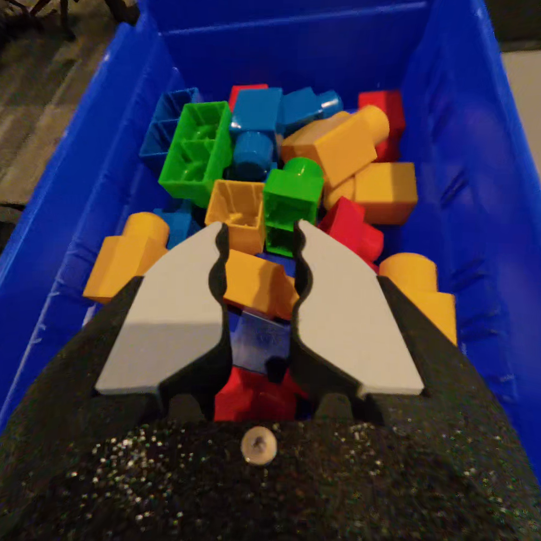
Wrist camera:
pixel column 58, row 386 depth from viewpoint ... 6.3 cm.
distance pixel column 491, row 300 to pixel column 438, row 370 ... 7.2 cm.
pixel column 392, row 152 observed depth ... 20.9 cm.
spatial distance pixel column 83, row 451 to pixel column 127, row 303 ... 3.8 cm.
